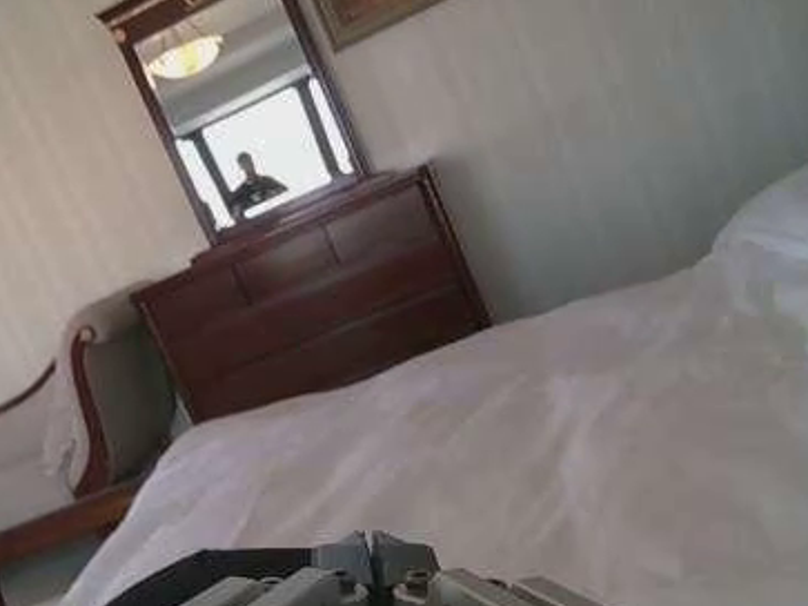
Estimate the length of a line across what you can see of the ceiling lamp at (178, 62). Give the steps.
Real size ≈ 27.7 cm
Opposite edges: (152, 73), (220, 46)
Apparent size = sqrt((220 - 152)^2 + (73 - 46)^2) = 73 px
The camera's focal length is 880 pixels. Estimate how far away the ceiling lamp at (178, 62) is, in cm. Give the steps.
Depth = focal length * real size / apparent size = 880 * 27.7 / 73 = 333.9 cm
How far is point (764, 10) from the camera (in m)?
2.952
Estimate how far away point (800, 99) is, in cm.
300.4
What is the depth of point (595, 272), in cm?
325.4
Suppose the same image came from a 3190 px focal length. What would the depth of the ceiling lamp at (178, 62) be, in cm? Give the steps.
Depth = focal length * real size / apparent size = 3190 * 27.7 / 73 = 1210.5 cm
